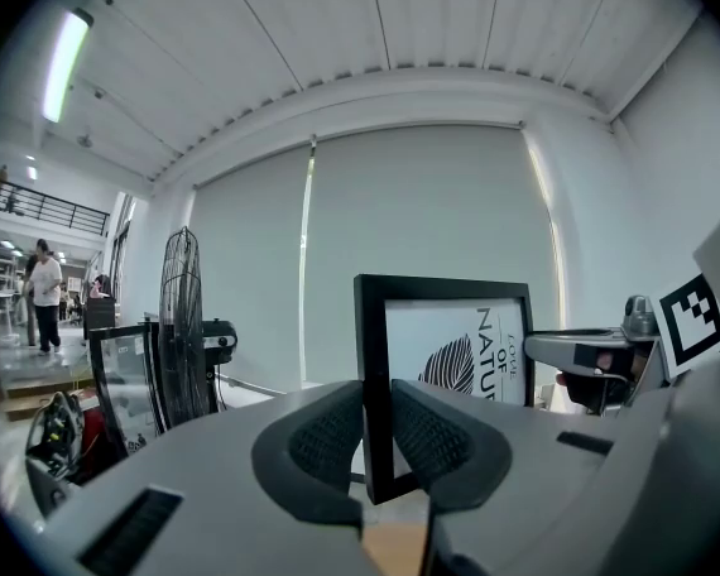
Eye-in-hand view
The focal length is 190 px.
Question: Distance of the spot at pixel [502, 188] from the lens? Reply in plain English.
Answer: About 1.13 metres from the camera.

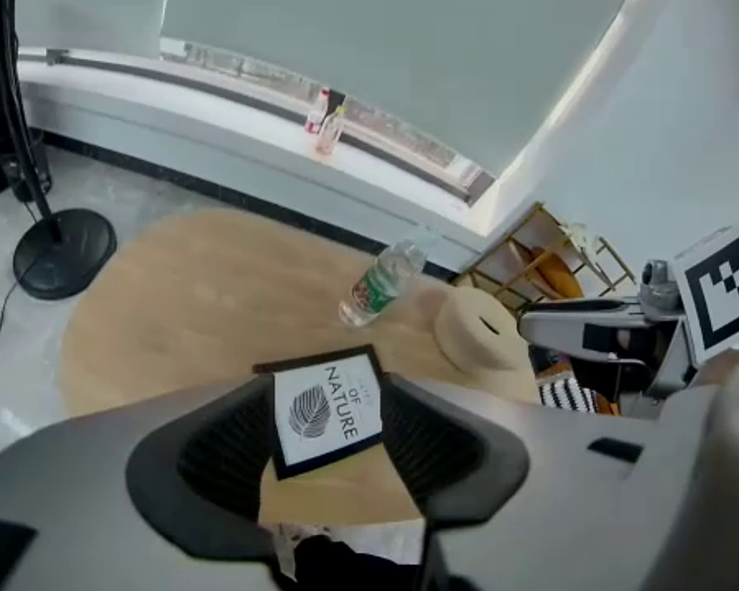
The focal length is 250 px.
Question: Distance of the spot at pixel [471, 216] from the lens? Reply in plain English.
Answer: About 1.41 metres from the camera.

